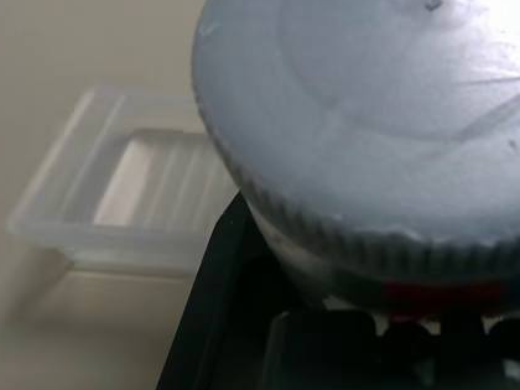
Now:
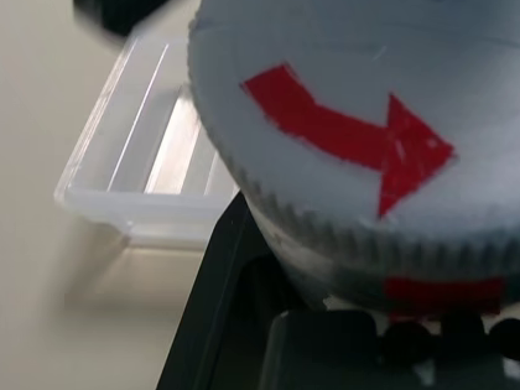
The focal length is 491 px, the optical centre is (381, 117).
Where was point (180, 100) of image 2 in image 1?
[132, 143]
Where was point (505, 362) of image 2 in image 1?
on the gripper
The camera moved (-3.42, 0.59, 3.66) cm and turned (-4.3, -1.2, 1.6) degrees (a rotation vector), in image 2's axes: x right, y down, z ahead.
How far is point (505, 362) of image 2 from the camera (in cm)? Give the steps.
Same point in image 1: it moves with the camera, so can't triangulate
Estimated depth ≈ 5.6 cm
